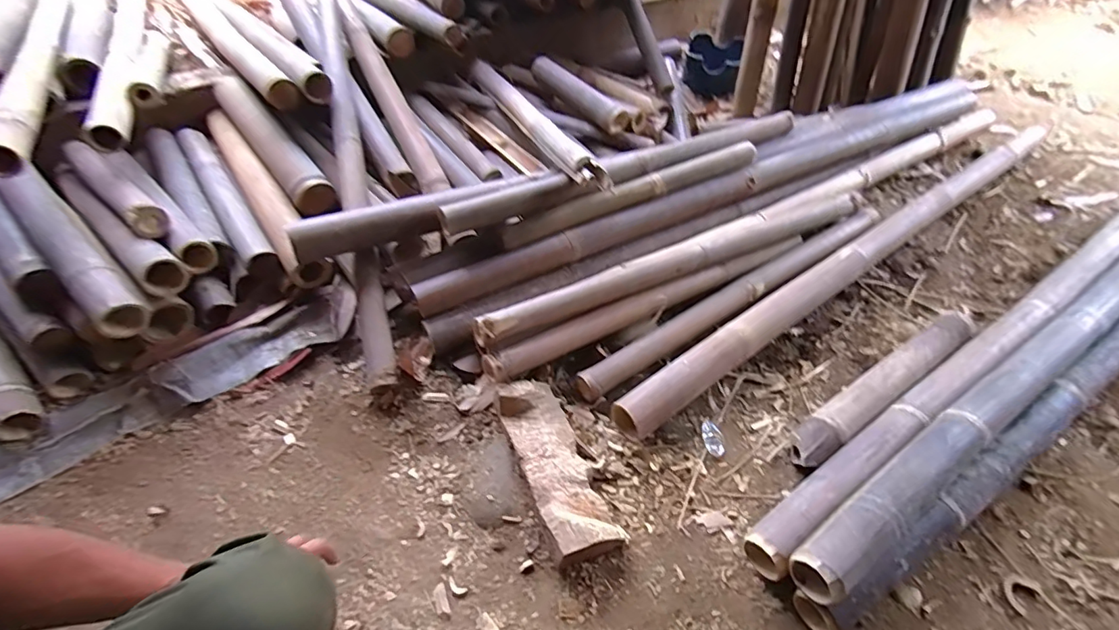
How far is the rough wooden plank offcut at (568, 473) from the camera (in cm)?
80.2
